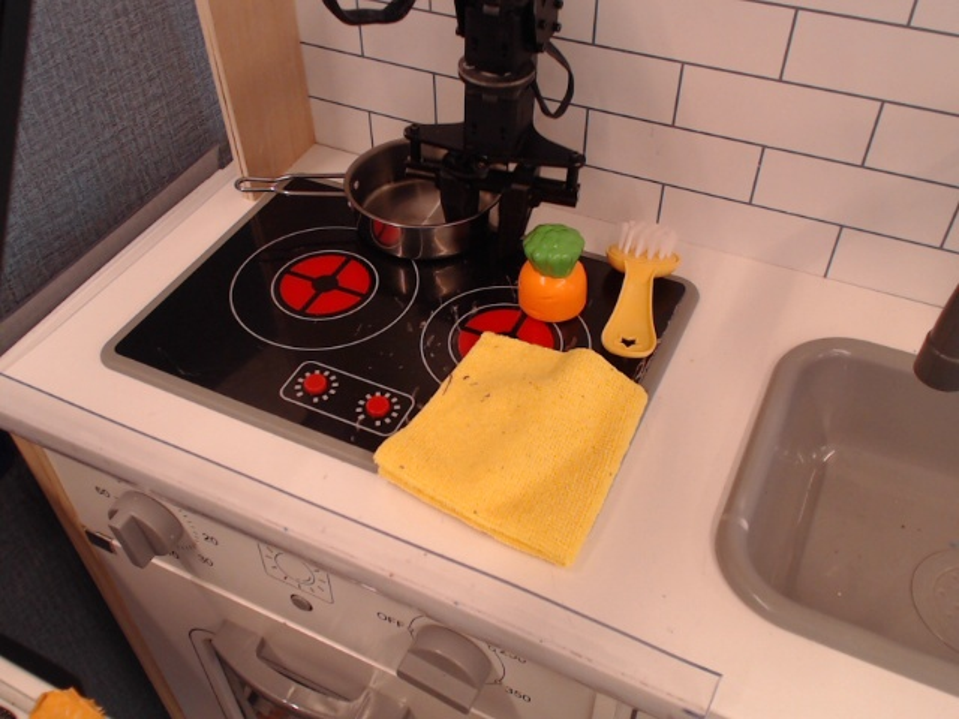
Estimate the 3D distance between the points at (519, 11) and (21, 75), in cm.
31.1
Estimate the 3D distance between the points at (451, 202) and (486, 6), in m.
0.114
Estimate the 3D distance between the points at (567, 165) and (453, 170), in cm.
6.5
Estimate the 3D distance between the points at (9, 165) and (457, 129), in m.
0.358
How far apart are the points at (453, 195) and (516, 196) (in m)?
0.037
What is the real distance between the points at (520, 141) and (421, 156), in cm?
6.0
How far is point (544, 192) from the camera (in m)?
0.510
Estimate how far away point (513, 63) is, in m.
0.457
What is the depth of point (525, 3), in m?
0.450
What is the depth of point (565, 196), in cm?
50.8
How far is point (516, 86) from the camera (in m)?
0.463
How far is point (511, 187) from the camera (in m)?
0.506
